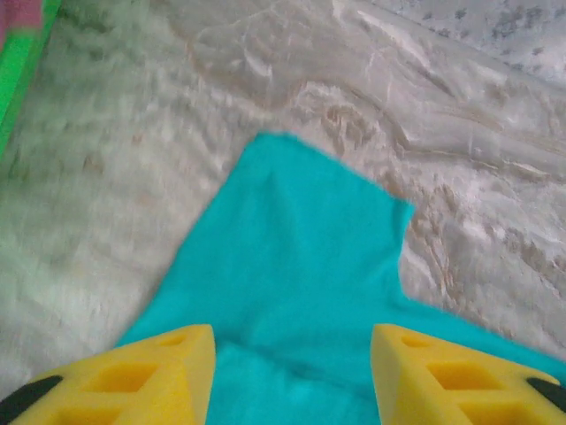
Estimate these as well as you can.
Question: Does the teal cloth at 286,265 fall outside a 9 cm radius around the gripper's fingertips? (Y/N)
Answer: Y.

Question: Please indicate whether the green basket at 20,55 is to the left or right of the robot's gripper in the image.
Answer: Left.

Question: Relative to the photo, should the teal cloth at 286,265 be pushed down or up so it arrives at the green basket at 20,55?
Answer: Up.

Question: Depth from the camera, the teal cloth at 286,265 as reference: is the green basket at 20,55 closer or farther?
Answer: Closer.

